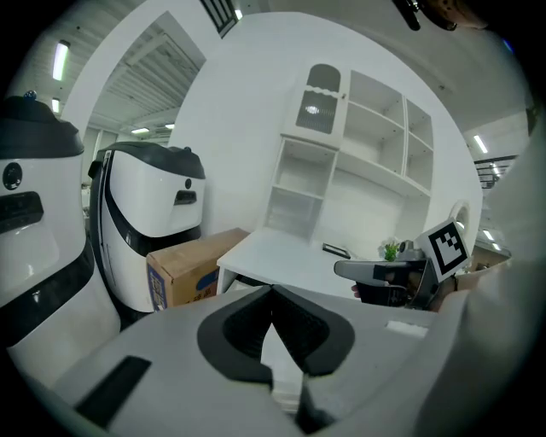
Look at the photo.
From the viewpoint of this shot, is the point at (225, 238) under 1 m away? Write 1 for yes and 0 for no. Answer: 1
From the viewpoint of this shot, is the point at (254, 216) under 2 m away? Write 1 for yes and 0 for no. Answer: 1
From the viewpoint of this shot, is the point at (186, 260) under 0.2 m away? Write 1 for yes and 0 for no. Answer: 0
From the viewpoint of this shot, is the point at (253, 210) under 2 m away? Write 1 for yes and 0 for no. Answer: 1
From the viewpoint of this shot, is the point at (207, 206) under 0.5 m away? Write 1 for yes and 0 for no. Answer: 0
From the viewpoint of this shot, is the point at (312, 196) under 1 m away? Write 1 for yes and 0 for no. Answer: 1
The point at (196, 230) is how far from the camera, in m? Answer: 0.755
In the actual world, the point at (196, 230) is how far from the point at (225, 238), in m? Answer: 0.259
